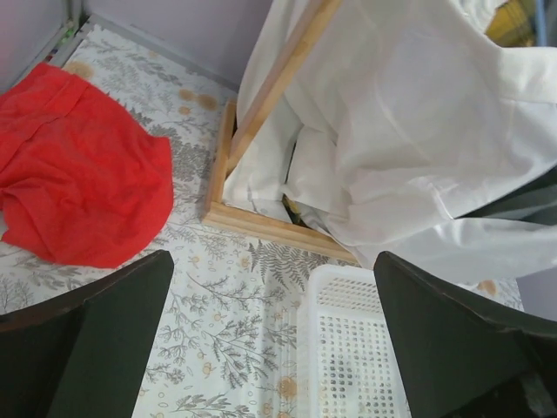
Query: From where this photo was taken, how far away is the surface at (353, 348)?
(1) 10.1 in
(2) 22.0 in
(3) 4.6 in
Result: (2)
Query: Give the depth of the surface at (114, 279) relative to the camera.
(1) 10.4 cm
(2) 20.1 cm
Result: (1)
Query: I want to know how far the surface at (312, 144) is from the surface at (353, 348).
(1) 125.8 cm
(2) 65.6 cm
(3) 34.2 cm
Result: (3)
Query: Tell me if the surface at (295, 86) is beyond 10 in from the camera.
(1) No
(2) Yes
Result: (2)
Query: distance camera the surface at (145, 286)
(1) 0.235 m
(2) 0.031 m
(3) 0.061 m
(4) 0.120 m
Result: (4)
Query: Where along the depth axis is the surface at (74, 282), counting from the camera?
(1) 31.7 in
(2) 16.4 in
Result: (2)
